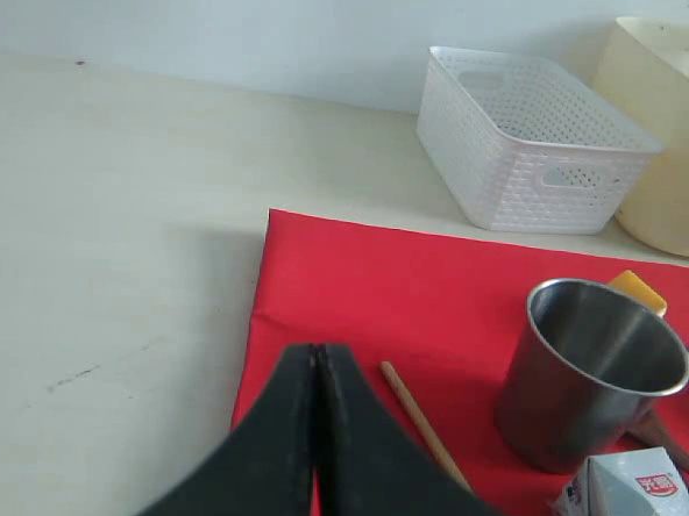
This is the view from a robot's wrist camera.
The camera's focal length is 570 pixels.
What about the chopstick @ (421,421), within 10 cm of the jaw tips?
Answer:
no
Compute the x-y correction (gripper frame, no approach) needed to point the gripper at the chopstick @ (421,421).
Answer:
right by 5.7 cm; down by 13.4 cm
